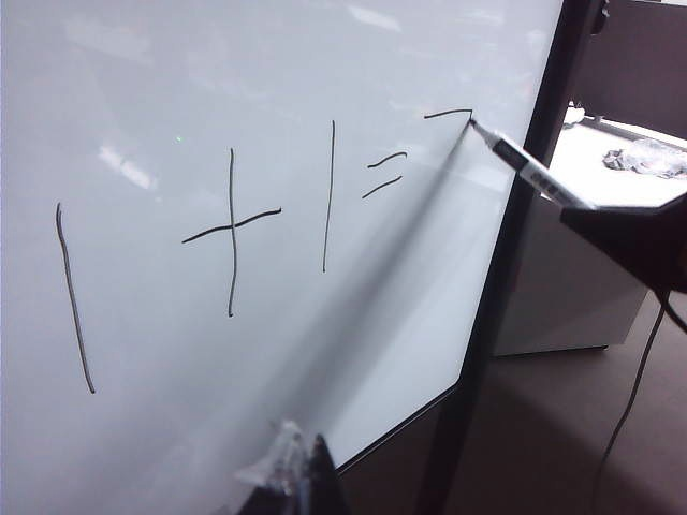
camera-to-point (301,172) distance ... 29.2 cm.
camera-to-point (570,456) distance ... 136.8 cm.
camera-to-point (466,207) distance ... 44.5 cm.
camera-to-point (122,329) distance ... 25.6 cm.
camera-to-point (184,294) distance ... 27.3 cm.
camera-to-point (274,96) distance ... 25.6 cm.
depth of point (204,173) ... 24.8 cm.
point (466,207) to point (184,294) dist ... 27.1 cm.
